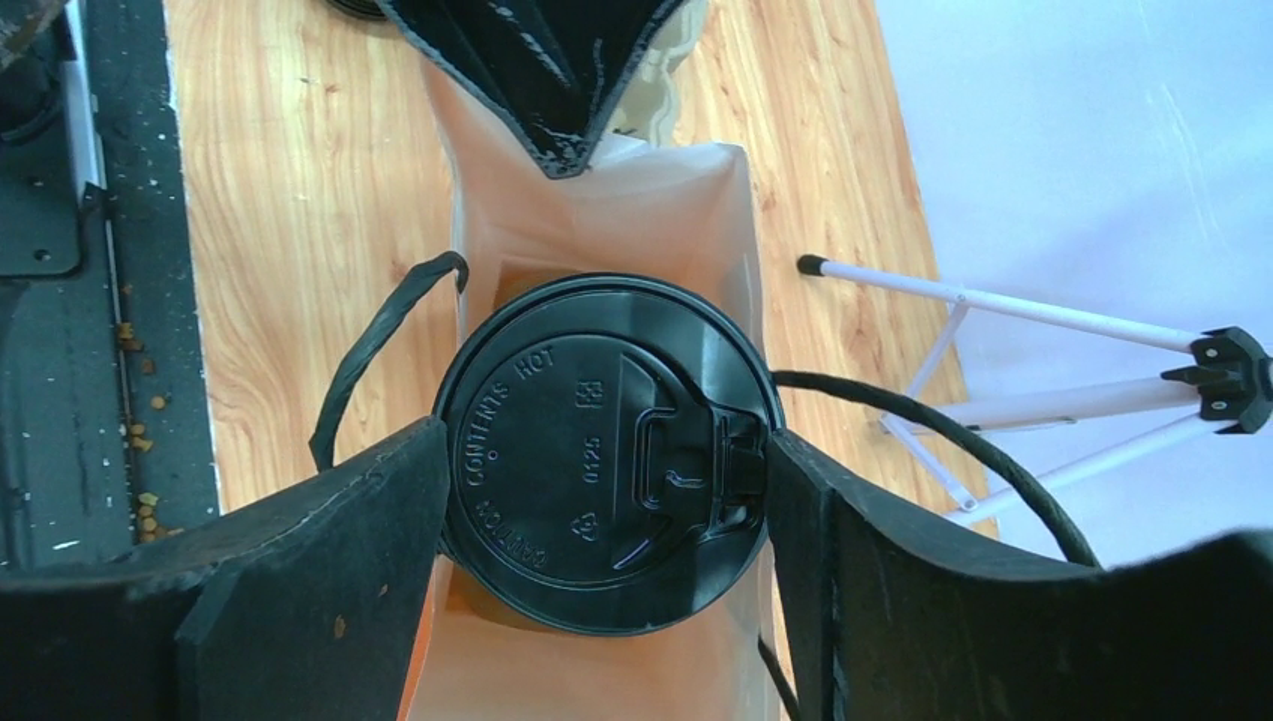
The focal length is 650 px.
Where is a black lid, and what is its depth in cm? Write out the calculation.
Pixel: (607, 409)
Endpoints: (577, 632), (628, 276)
Apparent size = √((628 − 577)² + (632 − 276)²) = 360 px
Physical size ≈ 8.3 cm
Depth = focal length × physical size / apparent size = 650 × 8.3 / 360 = 15.0 cm
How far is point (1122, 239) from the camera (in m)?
0.579
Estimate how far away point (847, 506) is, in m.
0.092
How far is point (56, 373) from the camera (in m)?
0.329
